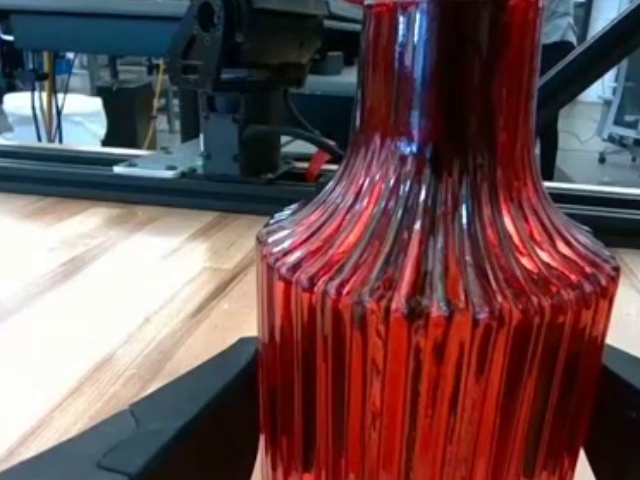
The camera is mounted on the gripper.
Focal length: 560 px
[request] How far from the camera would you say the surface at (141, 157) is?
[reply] 446 mm
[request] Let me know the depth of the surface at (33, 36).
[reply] 802 mm
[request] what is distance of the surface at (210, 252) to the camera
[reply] 322 mm
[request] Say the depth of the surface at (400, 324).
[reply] 69 mm
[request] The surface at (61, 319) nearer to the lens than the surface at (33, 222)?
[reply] yes
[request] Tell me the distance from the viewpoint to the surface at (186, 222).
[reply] 371 mm
